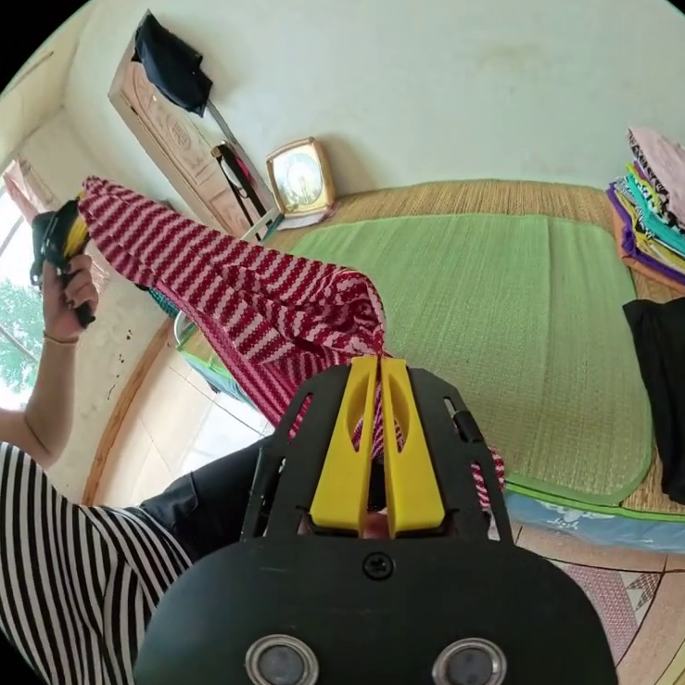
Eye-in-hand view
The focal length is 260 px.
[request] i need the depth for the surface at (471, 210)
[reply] Approximately 62.2 cm.
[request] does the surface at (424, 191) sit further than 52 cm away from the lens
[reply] Yes.
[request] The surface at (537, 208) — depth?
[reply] Approximately 52.9 cm.
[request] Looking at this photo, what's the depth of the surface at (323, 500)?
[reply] Approximately 6.1 cm.
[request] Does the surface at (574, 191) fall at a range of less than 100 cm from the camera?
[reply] Yes.
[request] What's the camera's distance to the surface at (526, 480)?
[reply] Approximately 24.6 cm.
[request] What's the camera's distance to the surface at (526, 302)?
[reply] Approximately 39.6 cm.
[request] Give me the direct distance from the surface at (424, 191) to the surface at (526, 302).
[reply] Approximately 58.6 cm.
